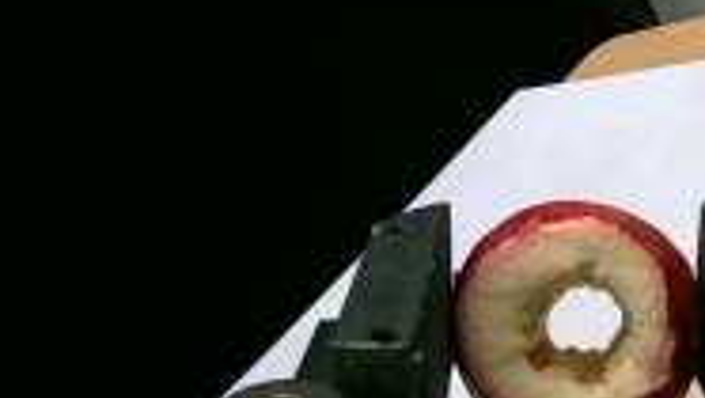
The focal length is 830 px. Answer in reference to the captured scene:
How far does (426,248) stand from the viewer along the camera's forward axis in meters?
0.086

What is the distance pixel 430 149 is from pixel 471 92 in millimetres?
125

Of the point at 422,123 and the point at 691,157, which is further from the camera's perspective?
the point at 422,123

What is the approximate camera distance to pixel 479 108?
1373 millimetres

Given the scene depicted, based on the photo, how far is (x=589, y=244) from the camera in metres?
0.078

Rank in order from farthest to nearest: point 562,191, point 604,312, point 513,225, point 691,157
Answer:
1. point 562,191
2. point 691,157
3. point 604,312
4. point 513,225

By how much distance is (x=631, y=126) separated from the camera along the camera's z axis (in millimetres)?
465

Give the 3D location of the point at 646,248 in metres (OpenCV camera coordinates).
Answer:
(0.028, 0.005, 0.076)

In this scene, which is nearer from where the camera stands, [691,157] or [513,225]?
[513,225]

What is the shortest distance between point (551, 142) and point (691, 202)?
0.561 ft

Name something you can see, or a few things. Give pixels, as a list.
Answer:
- cored red fruit ring (578, 327)

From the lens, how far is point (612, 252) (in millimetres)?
77

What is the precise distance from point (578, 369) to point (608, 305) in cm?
28.1

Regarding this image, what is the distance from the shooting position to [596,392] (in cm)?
7.6

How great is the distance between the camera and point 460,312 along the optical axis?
0.083m

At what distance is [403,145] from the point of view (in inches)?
51.80

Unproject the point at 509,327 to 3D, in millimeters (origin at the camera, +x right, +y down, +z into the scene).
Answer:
(16, 13, 81)
